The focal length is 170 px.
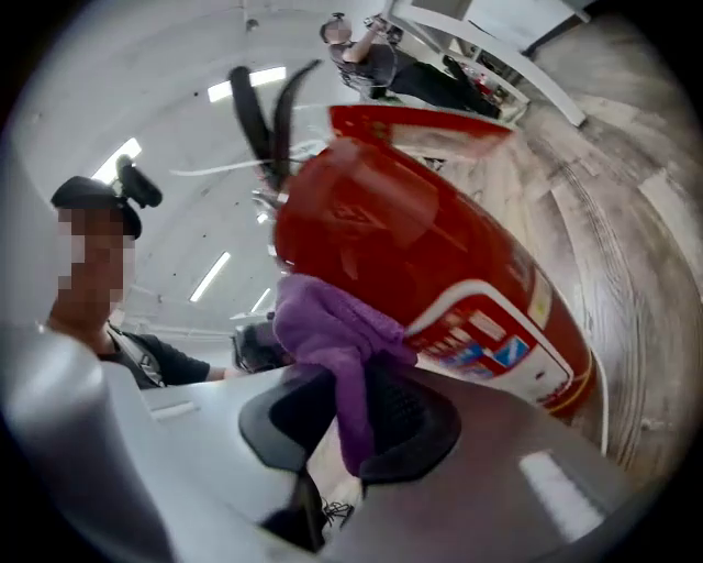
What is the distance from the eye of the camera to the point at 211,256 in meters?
3.201

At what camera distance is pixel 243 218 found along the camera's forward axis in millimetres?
3507

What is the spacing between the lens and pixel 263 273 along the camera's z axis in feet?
18.268

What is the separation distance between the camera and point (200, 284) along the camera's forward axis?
8.014ft

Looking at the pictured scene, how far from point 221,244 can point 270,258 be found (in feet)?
7.602

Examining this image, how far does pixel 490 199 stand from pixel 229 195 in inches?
162.28

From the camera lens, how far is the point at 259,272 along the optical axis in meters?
5.578

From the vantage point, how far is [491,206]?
0.589 meters

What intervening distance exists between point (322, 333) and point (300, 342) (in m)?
0.016

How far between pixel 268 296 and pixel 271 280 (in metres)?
0.573

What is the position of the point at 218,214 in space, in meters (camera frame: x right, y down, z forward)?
(-2.891, -1.330, 2.774)

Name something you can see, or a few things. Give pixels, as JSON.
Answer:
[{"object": "cloth", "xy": [336, 329]}, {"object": "extinguisher", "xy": [427, 253]}]

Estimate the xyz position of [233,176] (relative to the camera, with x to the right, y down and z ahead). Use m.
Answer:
(-2.424, -2.019, 2.545)

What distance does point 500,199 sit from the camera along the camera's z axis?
21.02 inches

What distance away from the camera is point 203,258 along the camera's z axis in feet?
9.867
